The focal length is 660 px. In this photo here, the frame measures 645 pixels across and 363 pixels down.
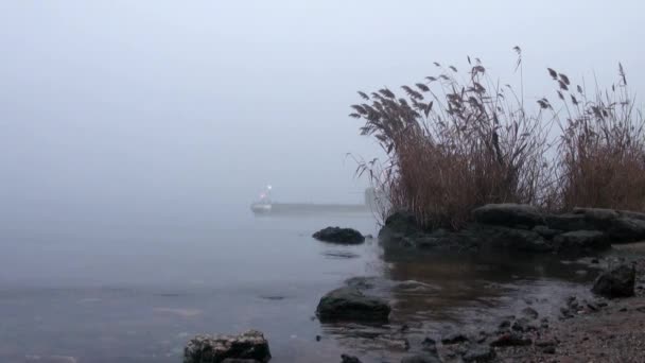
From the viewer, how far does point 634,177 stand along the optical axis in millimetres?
9195

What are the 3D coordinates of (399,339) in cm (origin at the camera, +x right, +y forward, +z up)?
(42, 359, -86)

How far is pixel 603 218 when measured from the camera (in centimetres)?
823

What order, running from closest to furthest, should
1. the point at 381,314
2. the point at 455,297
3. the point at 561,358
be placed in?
the point at 561,358, the point at 381,314, the point at 455,297

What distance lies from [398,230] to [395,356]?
6.53 meters

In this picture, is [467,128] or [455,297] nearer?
[455,297]

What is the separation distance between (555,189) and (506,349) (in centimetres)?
649

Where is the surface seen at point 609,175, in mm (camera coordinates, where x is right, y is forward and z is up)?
(3943, 9078, 80)

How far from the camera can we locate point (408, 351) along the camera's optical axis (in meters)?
3.34

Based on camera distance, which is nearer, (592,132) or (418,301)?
(418,301)

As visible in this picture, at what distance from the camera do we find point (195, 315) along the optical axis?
4.18 m

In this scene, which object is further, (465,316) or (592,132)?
(592,132)

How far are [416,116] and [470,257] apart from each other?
3026 millimetres

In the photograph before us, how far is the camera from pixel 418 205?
958cm

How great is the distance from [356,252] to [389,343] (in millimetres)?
5244

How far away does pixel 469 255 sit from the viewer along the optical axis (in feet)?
26.0

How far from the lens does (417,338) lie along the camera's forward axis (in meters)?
3.62

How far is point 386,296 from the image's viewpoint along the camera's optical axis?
16.1 ft

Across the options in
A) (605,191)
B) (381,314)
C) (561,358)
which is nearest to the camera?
(561,358)

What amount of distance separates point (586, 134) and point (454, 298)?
5437 mm

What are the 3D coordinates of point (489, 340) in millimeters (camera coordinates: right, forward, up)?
(879, 3477, -835)

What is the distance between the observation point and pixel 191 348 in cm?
318

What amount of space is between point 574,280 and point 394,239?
391 centimetres
